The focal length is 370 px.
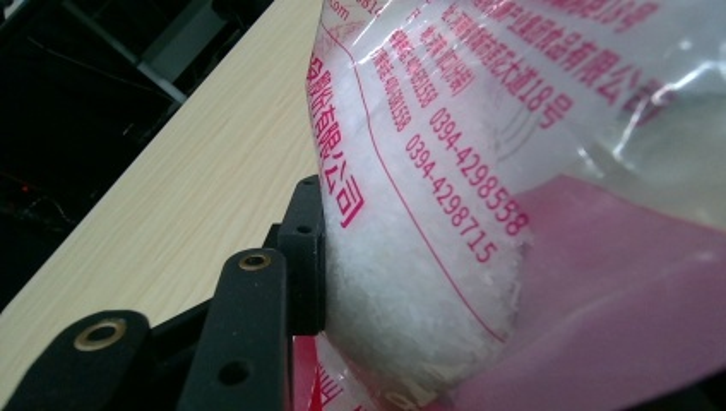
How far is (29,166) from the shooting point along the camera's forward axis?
4.475ft

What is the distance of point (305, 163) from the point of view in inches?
11.42

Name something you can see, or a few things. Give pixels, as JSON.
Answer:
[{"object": "bag", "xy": [512, 172]}]

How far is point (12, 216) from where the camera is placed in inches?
49.76

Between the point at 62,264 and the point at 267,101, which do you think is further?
the point at 62,264

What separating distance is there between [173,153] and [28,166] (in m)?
1.407

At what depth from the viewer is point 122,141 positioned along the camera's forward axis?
1.480 m

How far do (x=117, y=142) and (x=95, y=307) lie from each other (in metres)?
1.398

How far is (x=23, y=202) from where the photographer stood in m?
1.380

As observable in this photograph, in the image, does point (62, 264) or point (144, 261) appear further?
point (62, 264)

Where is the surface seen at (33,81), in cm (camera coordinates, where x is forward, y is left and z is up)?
(127.6, 114.0, 43.1)

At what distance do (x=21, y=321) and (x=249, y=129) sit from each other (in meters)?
0.317

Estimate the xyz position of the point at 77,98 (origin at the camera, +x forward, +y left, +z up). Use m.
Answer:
(1.377, 1.066, 0.402)

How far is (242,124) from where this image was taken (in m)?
0.363

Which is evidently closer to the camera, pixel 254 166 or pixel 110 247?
pixel 254 166

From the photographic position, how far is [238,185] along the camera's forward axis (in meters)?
0.319

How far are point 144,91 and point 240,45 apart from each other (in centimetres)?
129.8

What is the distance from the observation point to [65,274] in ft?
1.281
